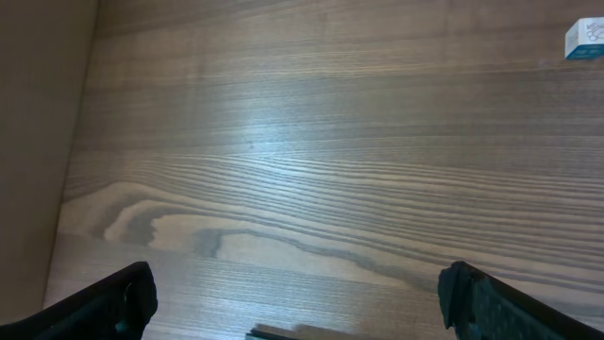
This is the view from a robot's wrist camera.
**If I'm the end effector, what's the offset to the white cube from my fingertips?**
right 12 in, up 2 in, forward 11 in

